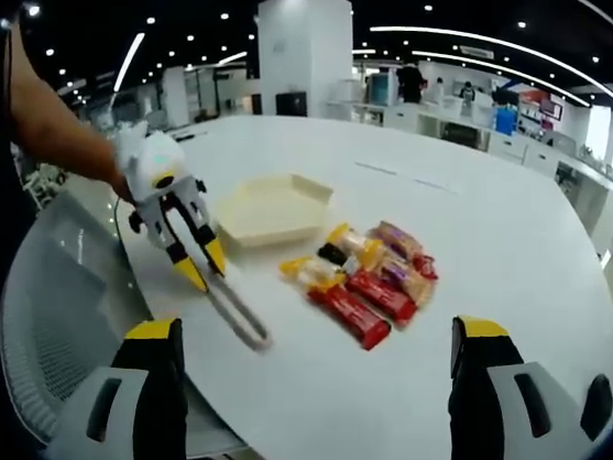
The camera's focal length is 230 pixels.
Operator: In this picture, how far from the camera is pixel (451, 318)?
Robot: It's 0.213 m away.
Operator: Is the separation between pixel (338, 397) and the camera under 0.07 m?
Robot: no
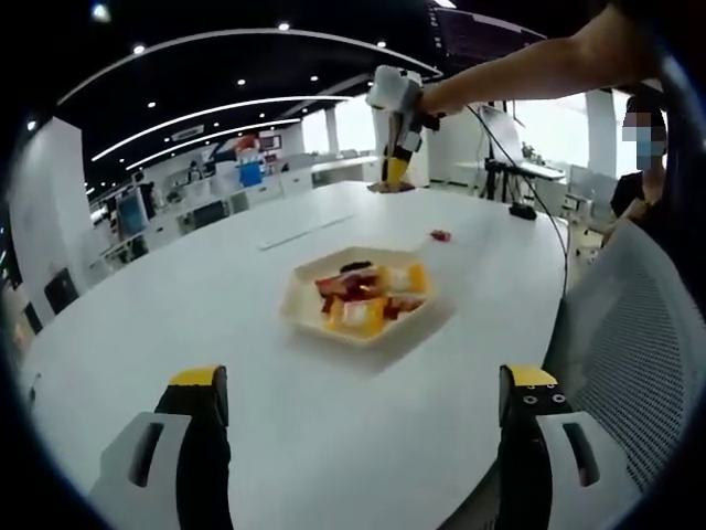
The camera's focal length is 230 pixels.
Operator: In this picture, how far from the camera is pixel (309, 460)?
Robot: It's 0.137 m away.
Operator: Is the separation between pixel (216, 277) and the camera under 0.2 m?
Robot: no
